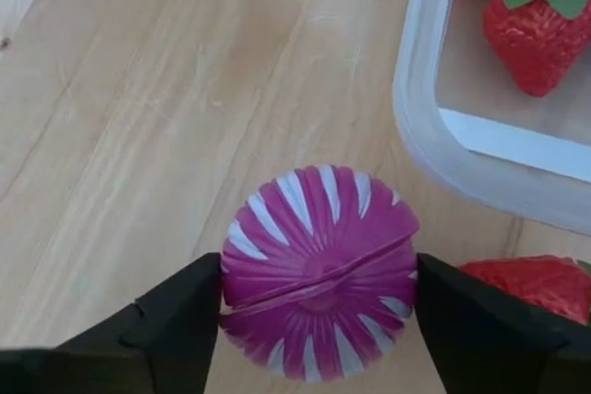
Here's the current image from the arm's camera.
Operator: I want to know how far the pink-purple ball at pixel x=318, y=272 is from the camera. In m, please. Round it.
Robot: 0.09 m
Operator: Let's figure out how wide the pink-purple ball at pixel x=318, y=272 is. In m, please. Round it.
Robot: 0.05 m
